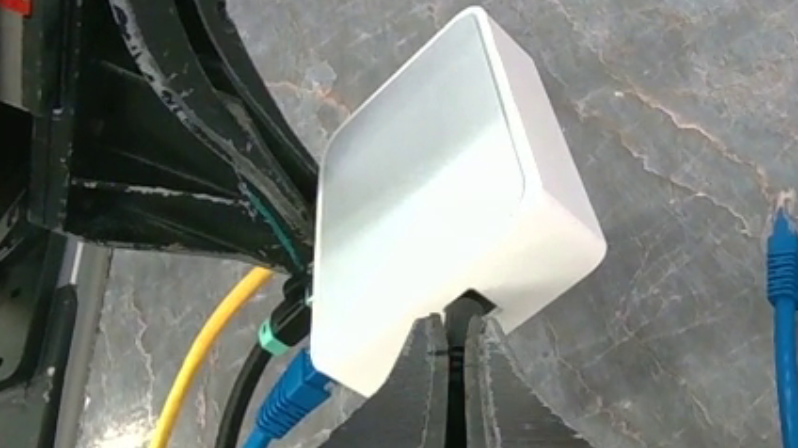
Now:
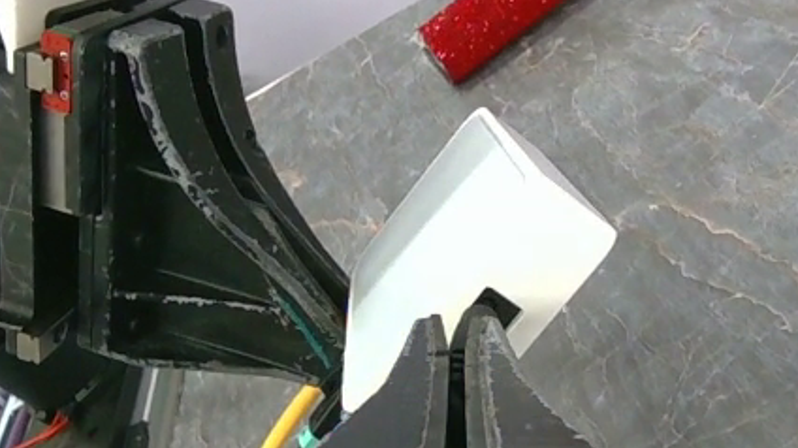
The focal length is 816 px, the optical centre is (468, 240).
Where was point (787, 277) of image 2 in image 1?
[751, 180]
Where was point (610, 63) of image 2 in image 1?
out of view
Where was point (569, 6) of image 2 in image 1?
out of view
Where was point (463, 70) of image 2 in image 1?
out of view
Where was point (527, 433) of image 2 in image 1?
on the gripper
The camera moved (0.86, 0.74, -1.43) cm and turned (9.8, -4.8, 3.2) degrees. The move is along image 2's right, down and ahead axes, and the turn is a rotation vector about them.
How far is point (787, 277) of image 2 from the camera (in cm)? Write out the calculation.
In image 1: (751, 180)
Lens distortion: small
Without the rotation = (751, 180) rotated by (-9.8, 4.8, -3.2) degrees = (830, 302)
Shift in x = 830 - 787 = 43 px
Pixels from centre = 830 - 468 = 362 px
Depth = (focal length × move right - pixels from centre × move ahead) / shift = (816 × 0.86 - 362 × (-1.43)) / 43 = (701.76 - (-517.66)) / 43 = 1219.42 / 43 = 28.4 cm
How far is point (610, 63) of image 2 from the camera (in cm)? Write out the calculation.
In image 1: out of view, so can't triangulate
Estimated depth ≈ 42.6 cm
